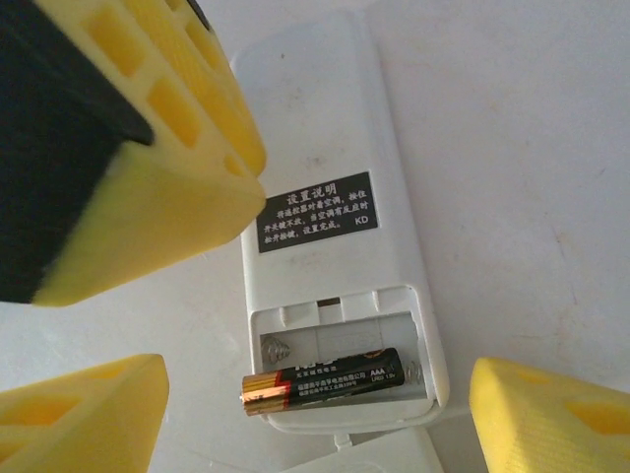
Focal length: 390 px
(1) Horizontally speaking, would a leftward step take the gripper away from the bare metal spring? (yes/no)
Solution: no
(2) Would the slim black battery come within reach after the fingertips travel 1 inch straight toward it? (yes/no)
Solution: yes
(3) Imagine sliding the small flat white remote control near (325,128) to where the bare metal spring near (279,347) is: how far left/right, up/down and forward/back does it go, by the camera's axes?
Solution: 0.6 inches to the left, 2.6 inches down and 0.2 inches back
